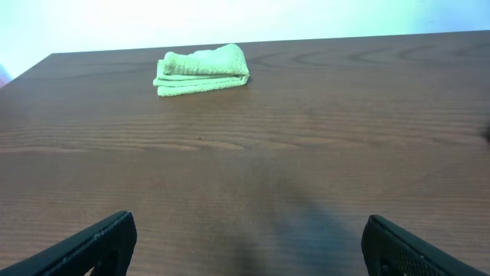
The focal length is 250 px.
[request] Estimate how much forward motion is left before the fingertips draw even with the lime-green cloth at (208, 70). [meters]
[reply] ~0.356 meters
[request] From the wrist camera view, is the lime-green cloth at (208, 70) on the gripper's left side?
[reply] yes
